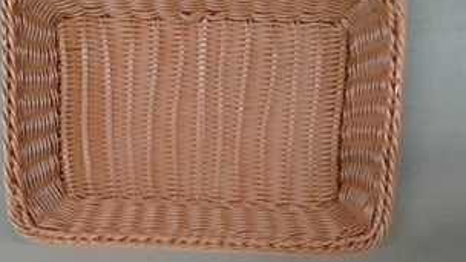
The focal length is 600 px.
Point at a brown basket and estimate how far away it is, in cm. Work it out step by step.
Position in the image: (193, 104)
Edges: (4, 98), (399, 114)
Size in pixels = sqrt((399 - 4)^2 + (114 - 98)^2) = 395 px
Real size ≈ 34.2 cm
Depth = focal length * real size / size in pixels = 600 * 34.2 / 395 = 51.9 cm
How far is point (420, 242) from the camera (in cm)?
59.2
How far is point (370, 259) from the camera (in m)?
0.60
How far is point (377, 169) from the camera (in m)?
0.53
